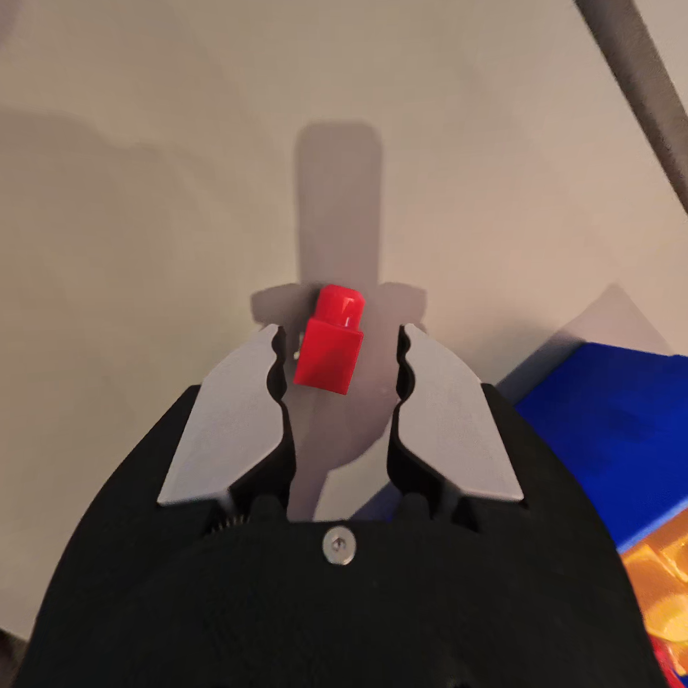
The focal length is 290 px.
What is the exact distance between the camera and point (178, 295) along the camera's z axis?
0.18m

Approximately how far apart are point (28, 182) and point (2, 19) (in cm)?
7.1

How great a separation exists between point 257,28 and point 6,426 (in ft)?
0.93

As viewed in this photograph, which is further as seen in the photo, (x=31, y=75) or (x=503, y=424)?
(x=31, y=75)

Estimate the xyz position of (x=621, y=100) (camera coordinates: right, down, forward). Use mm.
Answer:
(155, -136, 161)

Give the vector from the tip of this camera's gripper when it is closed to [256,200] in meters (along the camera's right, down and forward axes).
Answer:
(-0.048, -0.076, 0.020)

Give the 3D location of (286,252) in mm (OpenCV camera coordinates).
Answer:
(-35, -55, 173)

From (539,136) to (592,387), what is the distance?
0.15m

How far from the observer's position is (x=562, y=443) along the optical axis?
0.16m

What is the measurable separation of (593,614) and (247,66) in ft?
0.75

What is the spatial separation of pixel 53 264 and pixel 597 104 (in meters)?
0.32

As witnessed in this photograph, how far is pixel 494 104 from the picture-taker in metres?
0.16

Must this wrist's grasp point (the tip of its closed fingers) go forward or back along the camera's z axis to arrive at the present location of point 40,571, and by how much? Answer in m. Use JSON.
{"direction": "forward", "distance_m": 0.079}

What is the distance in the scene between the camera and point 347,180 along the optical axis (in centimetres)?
16.5

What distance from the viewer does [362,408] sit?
8.01 inches

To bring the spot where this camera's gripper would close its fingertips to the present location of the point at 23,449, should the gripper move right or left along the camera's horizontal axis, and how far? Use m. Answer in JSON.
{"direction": "left", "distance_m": 0.217}

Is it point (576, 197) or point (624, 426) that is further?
point (576, 197)

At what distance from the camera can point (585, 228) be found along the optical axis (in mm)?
178

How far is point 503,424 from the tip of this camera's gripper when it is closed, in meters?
0.09

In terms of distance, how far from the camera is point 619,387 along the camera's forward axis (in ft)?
0.51

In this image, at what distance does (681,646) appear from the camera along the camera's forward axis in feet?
0.54

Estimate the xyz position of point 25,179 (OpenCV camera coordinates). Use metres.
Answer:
(-0.172, -0.089, 0.156)

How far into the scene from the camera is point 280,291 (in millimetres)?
179

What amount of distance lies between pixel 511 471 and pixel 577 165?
19.5 centimetres

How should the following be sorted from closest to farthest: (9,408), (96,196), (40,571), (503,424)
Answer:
(503,424) < (96,196) < (9,408) < (40,571)

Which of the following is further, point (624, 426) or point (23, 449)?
point (23, 449)

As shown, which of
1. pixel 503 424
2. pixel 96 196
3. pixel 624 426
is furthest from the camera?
pixel 96 196
